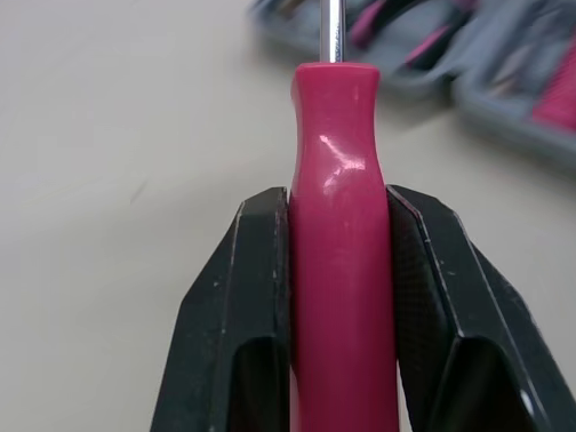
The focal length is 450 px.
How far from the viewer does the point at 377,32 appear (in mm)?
247

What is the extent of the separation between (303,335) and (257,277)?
0.66 inches

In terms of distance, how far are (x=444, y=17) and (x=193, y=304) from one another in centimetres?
24.1

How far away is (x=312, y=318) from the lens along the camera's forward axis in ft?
0.247

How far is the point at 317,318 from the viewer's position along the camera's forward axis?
0.075 meters

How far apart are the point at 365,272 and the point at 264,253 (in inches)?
0.71

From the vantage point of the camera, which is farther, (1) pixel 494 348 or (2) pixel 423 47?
(2) pixel 423 47

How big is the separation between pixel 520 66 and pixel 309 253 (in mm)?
186

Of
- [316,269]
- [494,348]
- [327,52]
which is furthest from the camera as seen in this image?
[327,52]

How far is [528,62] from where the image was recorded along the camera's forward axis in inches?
8.40

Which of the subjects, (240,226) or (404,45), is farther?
(404,45)

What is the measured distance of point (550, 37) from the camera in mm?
221

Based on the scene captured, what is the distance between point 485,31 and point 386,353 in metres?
0.214

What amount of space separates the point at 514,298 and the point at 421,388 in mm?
19

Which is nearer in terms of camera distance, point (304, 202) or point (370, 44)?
point (304, 202)

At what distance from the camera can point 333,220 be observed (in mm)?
80

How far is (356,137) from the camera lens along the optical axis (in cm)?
8.6

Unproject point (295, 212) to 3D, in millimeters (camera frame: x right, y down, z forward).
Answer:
(1, -1, 85)

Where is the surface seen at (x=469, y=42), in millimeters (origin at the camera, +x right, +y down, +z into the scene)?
(94, -90, 229)

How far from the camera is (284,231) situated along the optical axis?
0.080 m

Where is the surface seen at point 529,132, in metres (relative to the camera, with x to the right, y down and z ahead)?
(0.103, -0.036, 0.186)

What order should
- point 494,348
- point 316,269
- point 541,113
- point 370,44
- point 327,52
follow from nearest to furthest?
point 494,348 → point 316,269 → point 327,52 → point 541,113 → point 370,44

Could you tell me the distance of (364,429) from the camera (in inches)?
2.74
